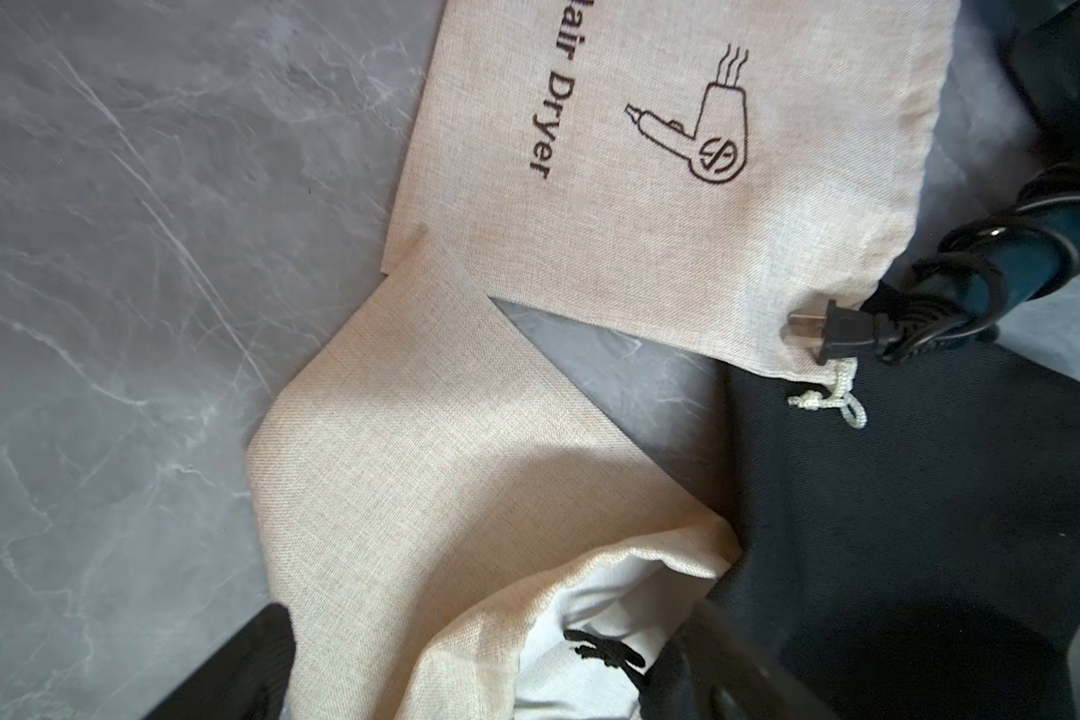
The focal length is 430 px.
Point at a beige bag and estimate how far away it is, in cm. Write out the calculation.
Position in the image: (666, 159)
Opposite edges: (424, 95), (917, 199)
Size in the image = sqrt((917 - 424)**2 + (199 - 95)**2) = 504 px
Real size ~ 23.9 cm
Depth = focal length * real size / size in the image = 430 * 23.9 / 504 = 20.4 cm
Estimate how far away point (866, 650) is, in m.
0.22
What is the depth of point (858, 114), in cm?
21.5
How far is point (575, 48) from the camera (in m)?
0.21
